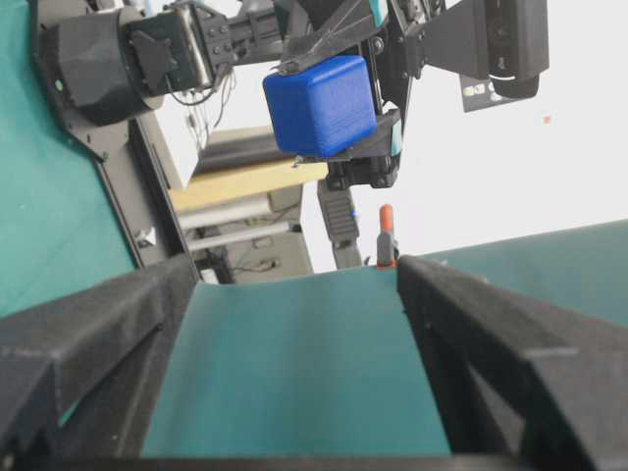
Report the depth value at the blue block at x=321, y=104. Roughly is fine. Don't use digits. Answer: Thirty centimetres
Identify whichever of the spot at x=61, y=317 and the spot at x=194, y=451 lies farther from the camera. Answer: The spot at x=194, y=451
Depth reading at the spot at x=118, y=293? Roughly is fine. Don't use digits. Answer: Twelve centimetres
